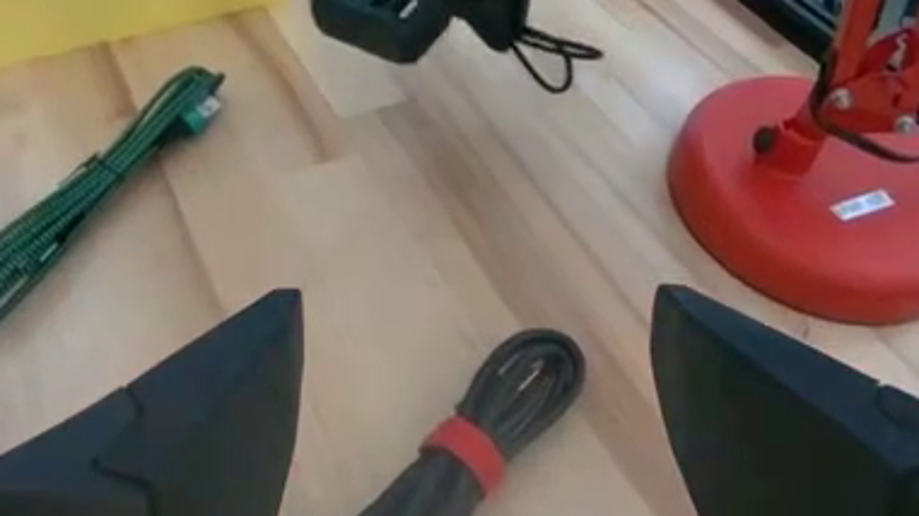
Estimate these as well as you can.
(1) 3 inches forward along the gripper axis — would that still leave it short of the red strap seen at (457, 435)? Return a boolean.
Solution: True
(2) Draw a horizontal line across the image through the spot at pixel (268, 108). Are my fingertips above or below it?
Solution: Below
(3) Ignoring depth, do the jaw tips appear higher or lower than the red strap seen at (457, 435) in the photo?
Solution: Higher
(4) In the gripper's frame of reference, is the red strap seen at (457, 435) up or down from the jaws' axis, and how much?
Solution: Down 4.7 inches
